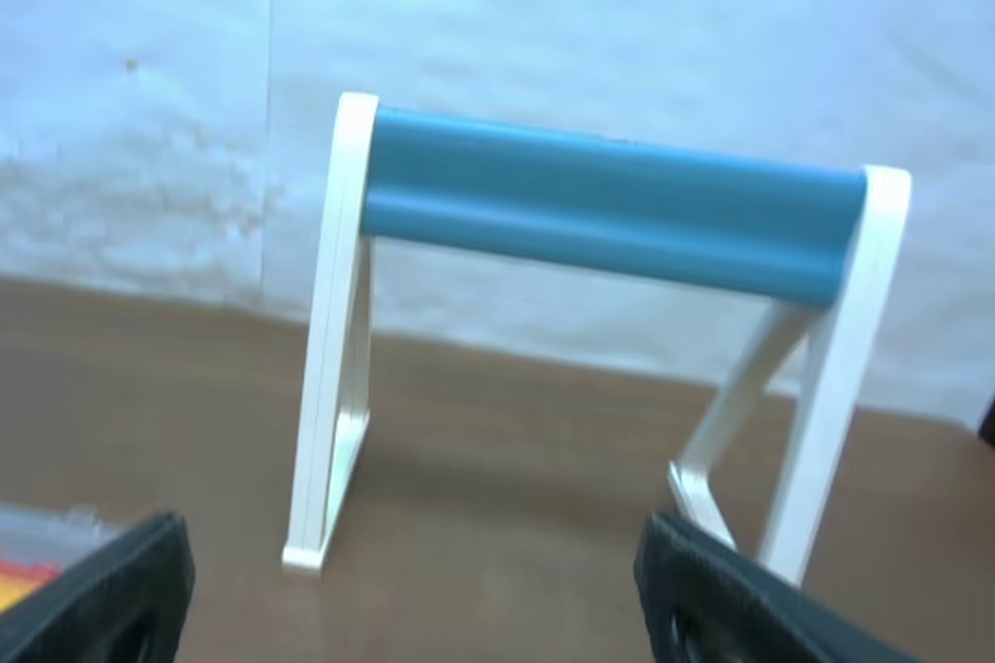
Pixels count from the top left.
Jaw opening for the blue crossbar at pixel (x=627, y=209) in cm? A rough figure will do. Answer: 7
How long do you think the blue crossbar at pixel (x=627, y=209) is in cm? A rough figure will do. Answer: 26
